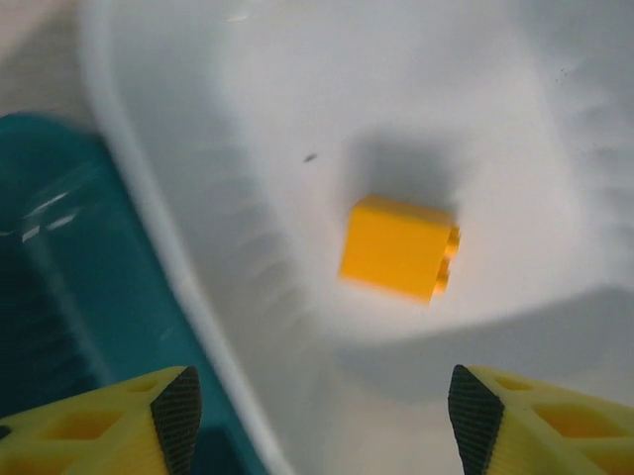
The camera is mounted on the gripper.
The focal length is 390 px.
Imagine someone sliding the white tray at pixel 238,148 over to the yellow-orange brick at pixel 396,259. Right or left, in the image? Right
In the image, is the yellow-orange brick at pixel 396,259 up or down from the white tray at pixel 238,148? Down
